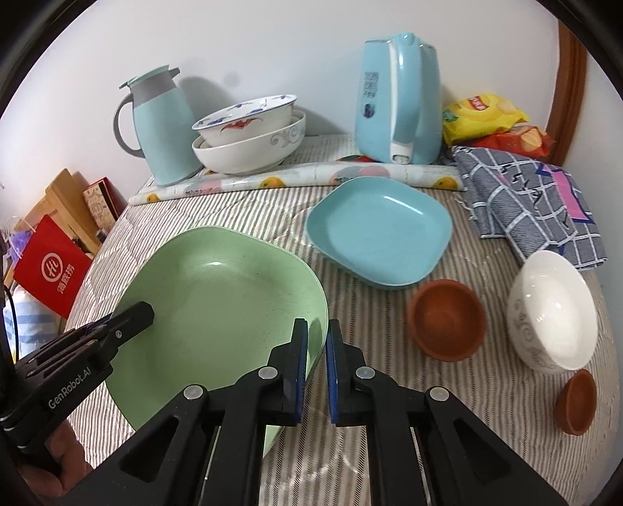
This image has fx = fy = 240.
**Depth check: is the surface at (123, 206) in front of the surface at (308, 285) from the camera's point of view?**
nope

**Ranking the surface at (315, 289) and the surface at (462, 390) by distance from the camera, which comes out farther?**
the surface at (462, 390)

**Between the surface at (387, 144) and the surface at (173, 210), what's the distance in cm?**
35.7 cm

